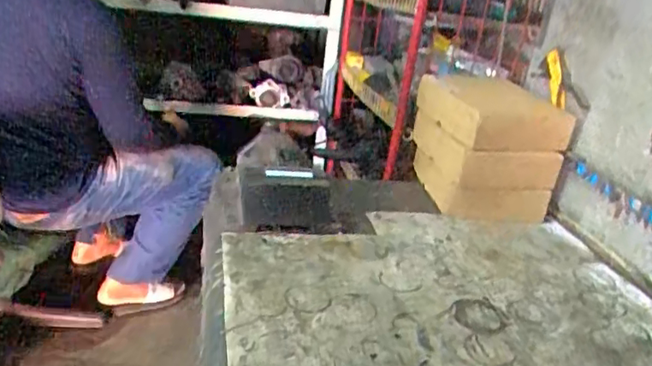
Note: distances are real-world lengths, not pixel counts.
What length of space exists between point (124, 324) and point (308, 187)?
37.09 inches

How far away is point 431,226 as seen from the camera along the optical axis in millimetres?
1124

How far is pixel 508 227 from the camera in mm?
1175

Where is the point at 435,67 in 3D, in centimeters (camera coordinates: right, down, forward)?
(26.7, -28.4, 142.8)

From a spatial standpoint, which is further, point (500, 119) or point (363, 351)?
point (500, 119)

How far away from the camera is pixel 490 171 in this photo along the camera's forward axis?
1.146 meters

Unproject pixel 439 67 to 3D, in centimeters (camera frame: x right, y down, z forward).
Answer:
(27.5, -27.9, 141.1)

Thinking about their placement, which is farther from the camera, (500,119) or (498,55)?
(498,55)

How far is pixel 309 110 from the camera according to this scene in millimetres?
2032

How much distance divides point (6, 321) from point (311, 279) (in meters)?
1.113

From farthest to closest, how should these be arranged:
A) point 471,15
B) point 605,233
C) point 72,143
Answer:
point 72,143 → point 471,15 → point 605,233

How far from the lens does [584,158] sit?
1110 mm

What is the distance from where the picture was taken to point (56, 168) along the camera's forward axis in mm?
1552

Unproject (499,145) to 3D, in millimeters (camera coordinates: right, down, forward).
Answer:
(331, -71, 1112)

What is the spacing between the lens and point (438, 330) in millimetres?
818

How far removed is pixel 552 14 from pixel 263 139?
2.187ft

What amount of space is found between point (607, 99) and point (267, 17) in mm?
1030

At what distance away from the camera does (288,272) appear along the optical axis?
3.012 feet

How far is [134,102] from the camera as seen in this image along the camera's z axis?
2.079 metres

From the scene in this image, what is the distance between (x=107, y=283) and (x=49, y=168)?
0.350 metres

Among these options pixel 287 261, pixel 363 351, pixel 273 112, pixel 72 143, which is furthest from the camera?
pixel 273 112

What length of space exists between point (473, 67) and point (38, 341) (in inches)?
53.87

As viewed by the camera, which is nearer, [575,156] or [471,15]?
[575,156]
